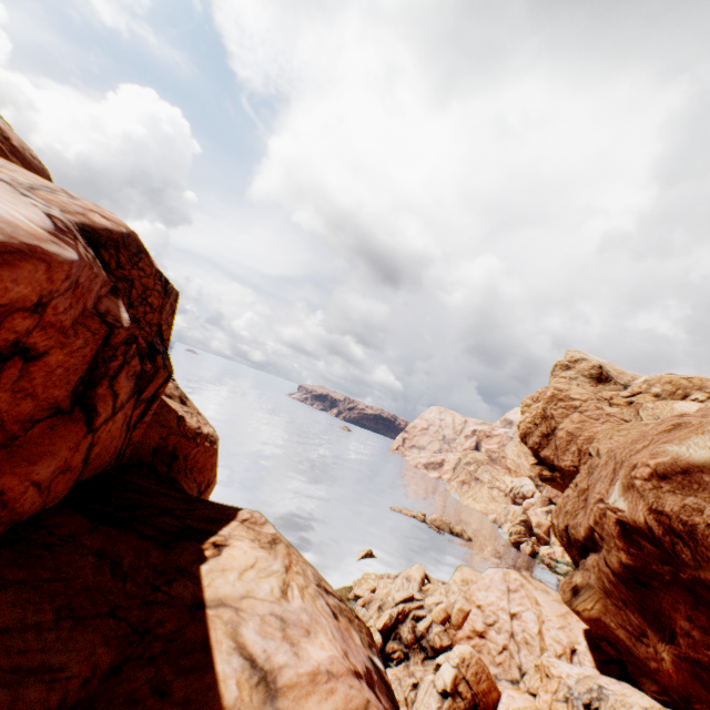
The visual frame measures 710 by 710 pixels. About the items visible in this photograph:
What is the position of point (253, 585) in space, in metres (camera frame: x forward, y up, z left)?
(8.53, -5.53, 2.44)

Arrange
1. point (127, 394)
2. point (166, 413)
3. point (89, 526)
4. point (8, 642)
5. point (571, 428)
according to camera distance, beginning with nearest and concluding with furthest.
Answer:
1. point (8, 642)
2. point (89, 526)
3. point (127, 394)
4. point (166, 413)
5. point (571, 428)

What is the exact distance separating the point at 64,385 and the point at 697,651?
27770mm

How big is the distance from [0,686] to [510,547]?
92.2 meters

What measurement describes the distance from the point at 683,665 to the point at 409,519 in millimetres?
58399

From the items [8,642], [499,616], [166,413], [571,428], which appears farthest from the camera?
[571,428]

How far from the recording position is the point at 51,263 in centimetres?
631

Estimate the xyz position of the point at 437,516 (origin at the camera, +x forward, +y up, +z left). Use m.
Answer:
(74.19, -33.73, -17.27)

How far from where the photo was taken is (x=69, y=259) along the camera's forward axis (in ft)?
22.0

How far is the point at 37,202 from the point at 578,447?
61.1m

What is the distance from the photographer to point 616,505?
19000mm

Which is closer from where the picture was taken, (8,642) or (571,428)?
(8,642)

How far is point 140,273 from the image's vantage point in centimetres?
1237

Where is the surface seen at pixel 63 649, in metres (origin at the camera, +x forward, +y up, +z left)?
(5.54, -4.60, 4.55)

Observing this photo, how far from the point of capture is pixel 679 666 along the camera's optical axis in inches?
687

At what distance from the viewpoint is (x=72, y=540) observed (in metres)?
7.65

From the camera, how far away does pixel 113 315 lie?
9820 mm

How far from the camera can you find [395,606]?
1261 inches

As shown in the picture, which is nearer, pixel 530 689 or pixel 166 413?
pixel 166 413

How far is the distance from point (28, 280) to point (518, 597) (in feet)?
120

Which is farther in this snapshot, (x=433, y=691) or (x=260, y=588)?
(x=433, y=691)

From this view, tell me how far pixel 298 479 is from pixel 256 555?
219ft

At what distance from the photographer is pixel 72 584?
6688 millimetres
